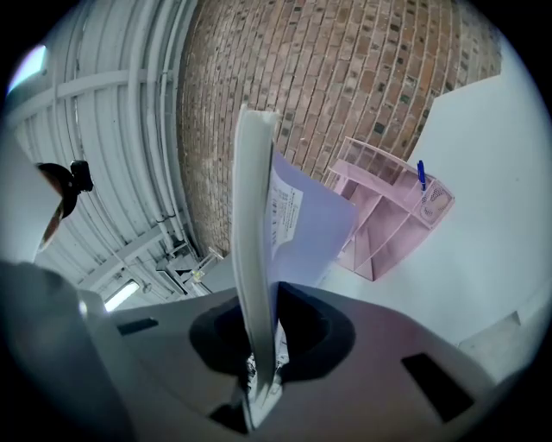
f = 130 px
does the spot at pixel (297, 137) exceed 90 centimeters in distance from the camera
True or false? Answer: False
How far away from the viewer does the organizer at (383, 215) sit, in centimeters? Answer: About 28.5 centimeters
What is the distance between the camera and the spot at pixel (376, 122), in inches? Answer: About 15.0 inches
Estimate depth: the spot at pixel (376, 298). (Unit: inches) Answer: About 10.9 inches
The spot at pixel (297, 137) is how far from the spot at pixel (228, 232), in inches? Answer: About 43.2 inches
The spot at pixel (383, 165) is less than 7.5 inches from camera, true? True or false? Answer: False
